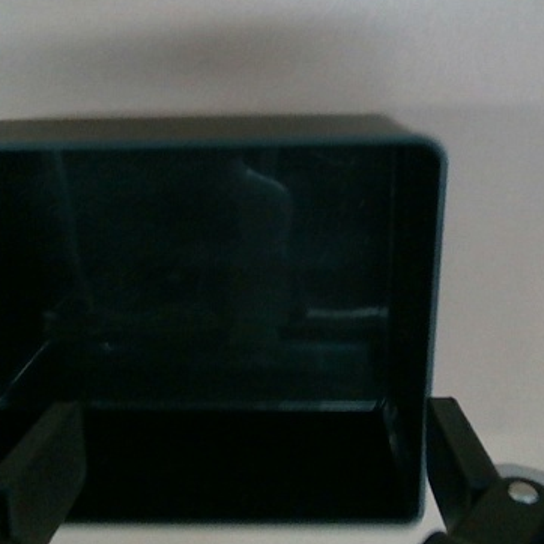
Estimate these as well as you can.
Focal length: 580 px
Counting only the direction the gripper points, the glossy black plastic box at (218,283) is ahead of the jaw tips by 23.3 centimetres.
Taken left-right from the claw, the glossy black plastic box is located 3.8 centimetres left.
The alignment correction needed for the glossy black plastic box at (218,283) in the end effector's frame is 3.8 centimetres left and 2.7 centimetres down.
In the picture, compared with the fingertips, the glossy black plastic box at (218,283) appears higher.
